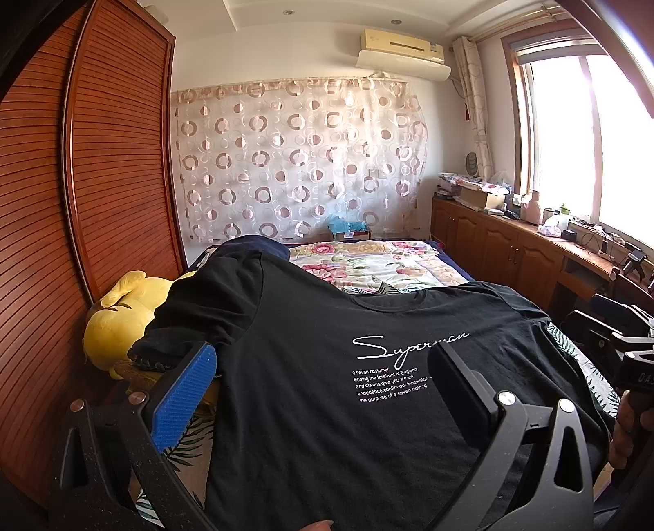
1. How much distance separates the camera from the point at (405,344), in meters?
0.343
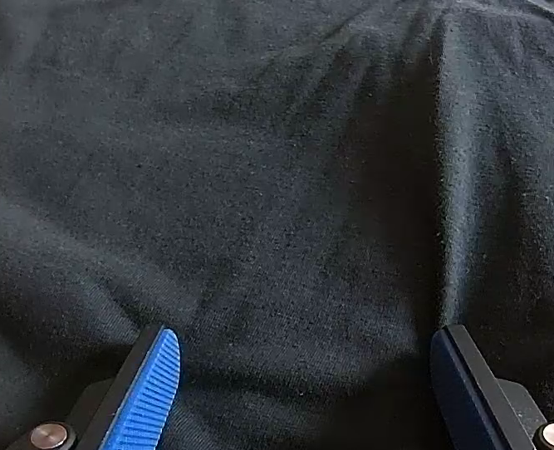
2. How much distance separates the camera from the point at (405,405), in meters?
0.103
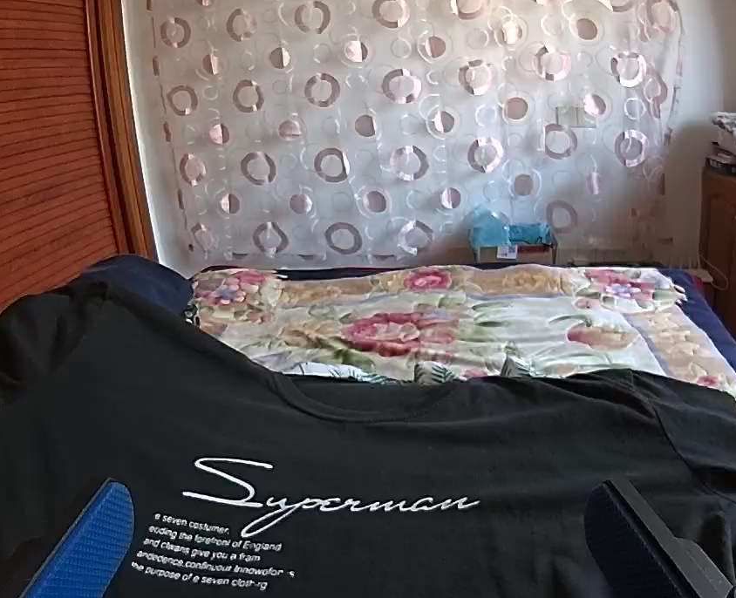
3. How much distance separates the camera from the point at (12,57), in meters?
0.914
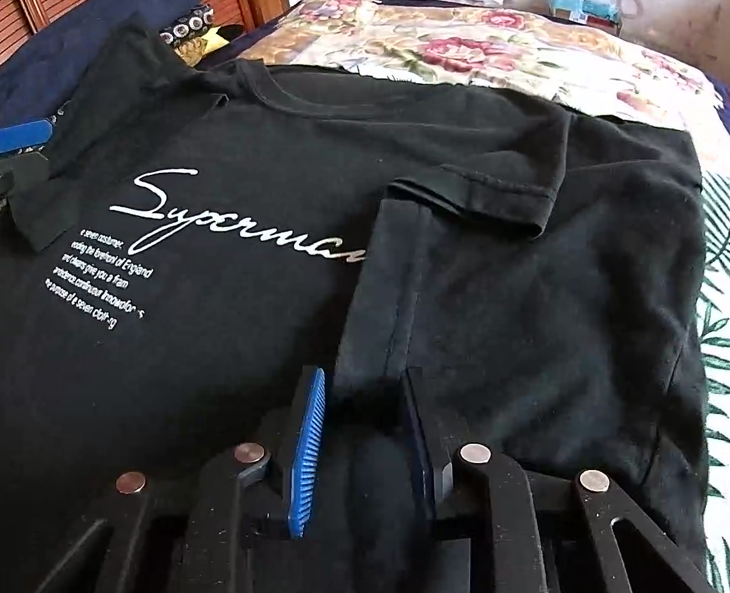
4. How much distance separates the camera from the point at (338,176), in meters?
0.210
